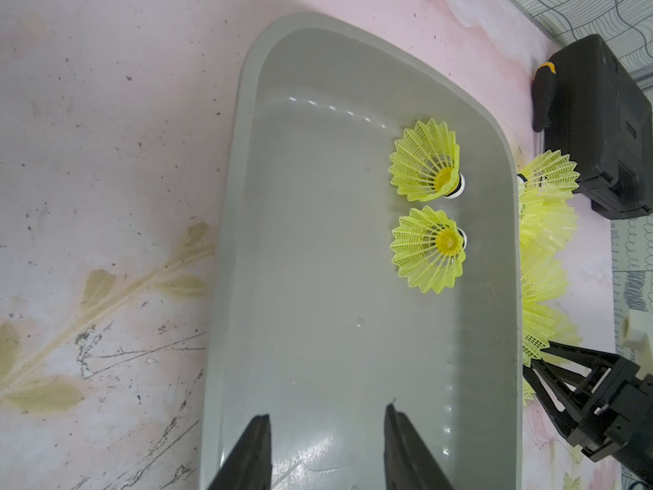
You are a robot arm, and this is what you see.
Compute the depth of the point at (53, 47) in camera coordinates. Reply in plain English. Seen from the camera, the point at (53, 47) lies at a depth of 0.170 metres.
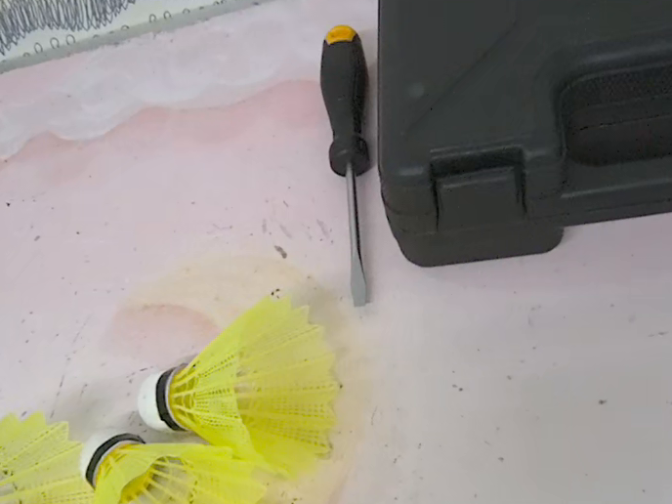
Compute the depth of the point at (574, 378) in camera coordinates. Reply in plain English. Seen from the camera, the point at (574, 378) lies at a depth of 0.250 metres.
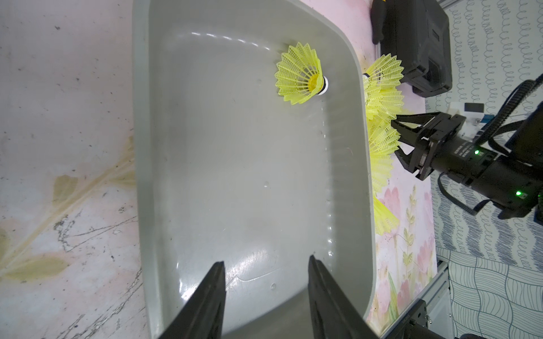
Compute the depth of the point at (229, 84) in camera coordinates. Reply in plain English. Seen from the camera, the point at (229, 84) lies at a depth of 0.211 metres.
